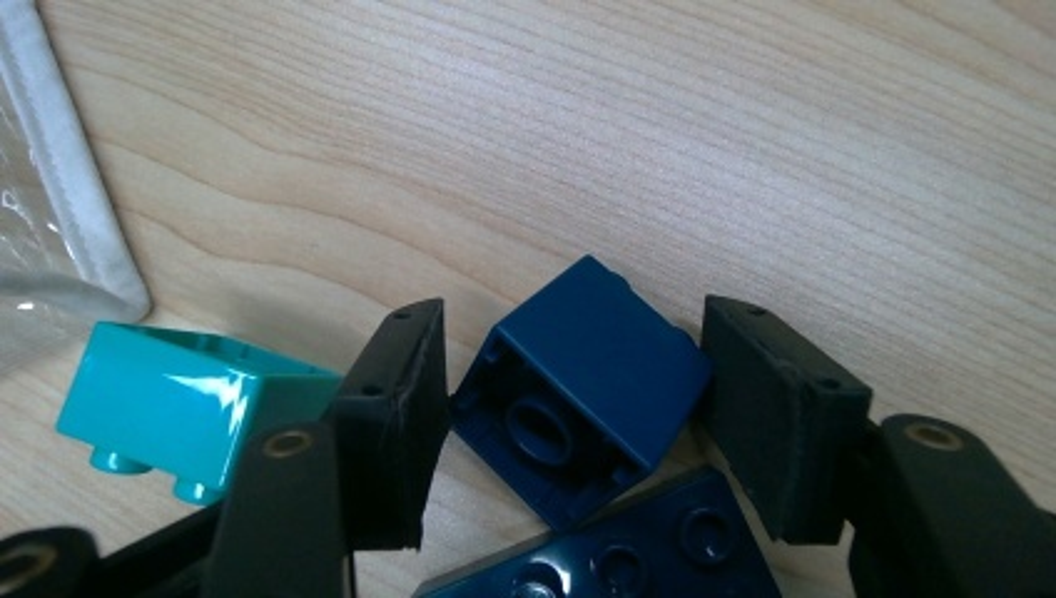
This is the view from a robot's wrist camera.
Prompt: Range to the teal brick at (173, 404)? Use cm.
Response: Close to 8.4 centimetres.

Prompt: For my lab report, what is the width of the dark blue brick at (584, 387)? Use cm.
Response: Around 3.6 centimetres across.

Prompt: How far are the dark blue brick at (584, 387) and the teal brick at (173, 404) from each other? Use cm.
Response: Around 6.4 centimetres, point to point.

